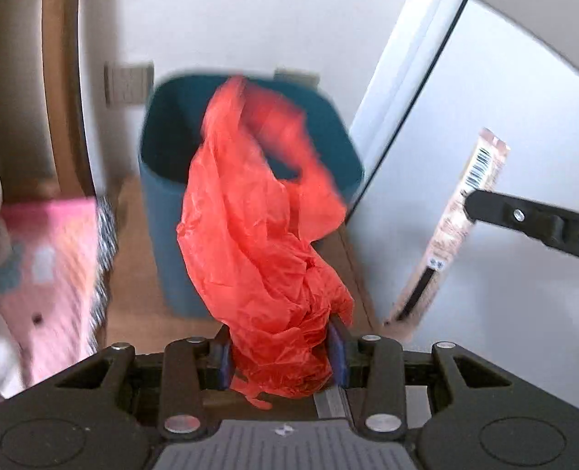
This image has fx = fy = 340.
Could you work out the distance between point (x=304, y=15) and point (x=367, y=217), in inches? approx. 17.3 inches
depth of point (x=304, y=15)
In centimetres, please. approx. 44.6 centimetres
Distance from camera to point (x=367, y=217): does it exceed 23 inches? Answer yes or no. yes
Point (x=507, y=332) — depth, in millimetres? approx. 369 millimetres
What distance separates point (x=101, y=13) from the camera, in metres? approx. 0.351 metres
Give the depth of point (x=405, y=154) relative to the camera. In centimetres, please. approx. 59.0 centimetres
